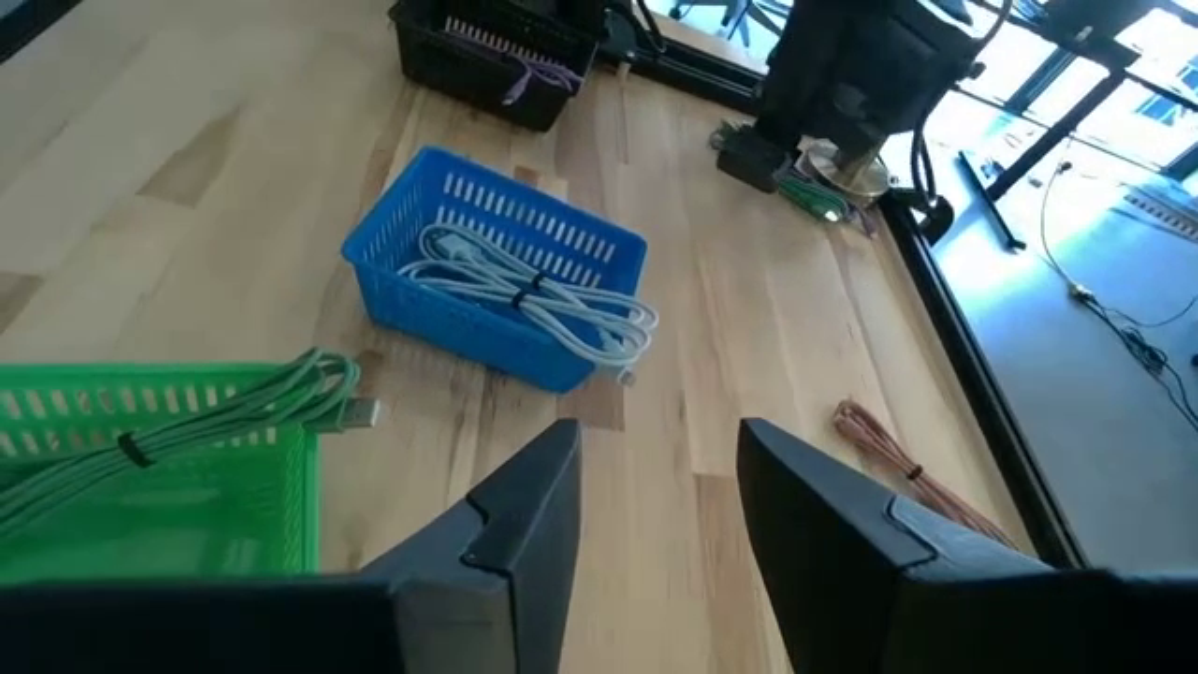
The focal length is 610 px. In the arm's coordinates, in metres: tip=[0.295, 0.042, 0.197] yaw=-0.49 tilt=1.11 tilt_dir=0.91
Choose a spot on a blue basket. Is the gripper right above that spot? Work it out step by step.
Blue basket: pixel (491, 281)
Going straight down, the gripper lands: below the image
Error right in the image: about -0.029 m
Error up in the image: about 0.209 m
Image right, in the arm's axes = (cos(yaw), sin(yaw)) = (cos(-0.49), sin(-0.49)) = (0.882, -0.471)
Image up, in the arm's axes = (-sin(yaw), cos(yaw)) = (0.471, 0.882)
Move = error right * image right + error up * image up = -0.029 * (0.882, -0.471) + 0.209 * (0.471, 0.882) = (0.073, 0.198) m
Target = tip + move = (0.295, 0.042) + (0.073, 0.198) = (0.368, 0.240) m
Distance to move = sqrt(0.073^2 + 0.198^2) = 0.211 m
Lined up (within 0.02 m)? 0.211 >= 0.02, so no
